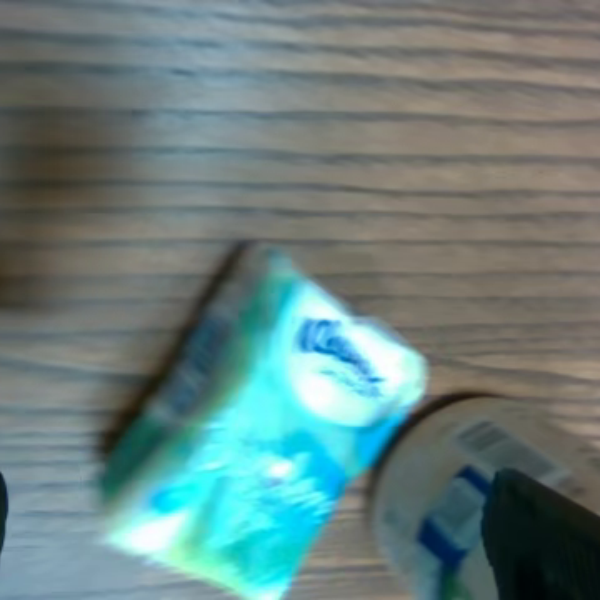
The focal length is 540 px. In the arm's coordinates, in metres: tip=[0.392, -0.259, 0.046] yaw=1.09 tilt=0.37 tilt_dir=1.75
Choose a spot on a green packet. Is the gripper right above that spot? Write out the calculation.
Green packet: pixel (284, 399)
Where the gripper would land: (206, 437)
Gap right in the picture ≈ 0.017 m
Gap up in the picture ≈ 0.007 m
Picture right, in the arm's axes = (cos(yaw), sin(yaw)) = (cos(1.09), sin(1.09)) = (0.462, 0.887)
Picture up, in the arm's axes = (-sin(yaw), cos(yaw)) = (-0.887, 0.462)
Move = gap right × picture right + gap up × picture up = 0.017 × (0.462, 0.887) + 0.007 × (-0.887, 0.462) = (0.002, 0.018) m
New position = tip + move = (0.392, -0.259) + (0.002, 0.018) = (0.394, -0.241) m
Distance to move = √(0.002² + 0.018²) = 0.018 m
Lined up (within 0.02 m)? 0.018 < 0.02, so yes
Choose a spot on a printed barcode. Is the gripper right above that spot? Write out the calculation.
Printed barcode: pixel (489, 442)
Where the gripper would land: (206, 437)
Gap right in the picture ≈ 0.084 m
Gap up in the picture ≈ -0.018 m
Picture right, in the arm's axes = (cos(yaw), sin(yaw)) = (cos(1.09), sin(1.09)) = (0.462, 0.887)
Picture up, in the arm's axes = (-sin(yaw), cos(yaw)) = (-0.887, 0.462)
Move = gap right × picture right + gap up × picture up = 0.084 × (0.462, 0.887) + (-0.018) × (-0.887, 0.462) = (0.055, 0.066) m
New position = tip + move = (0.392, -0.259) + (0.055, 0.066) = (0.447, -0.193) m
Distance to move = √(0.055² + 0.066²) = 0.086 m
Lined up (within 0.02 m)? 0.086 ≥ 0.02, so no
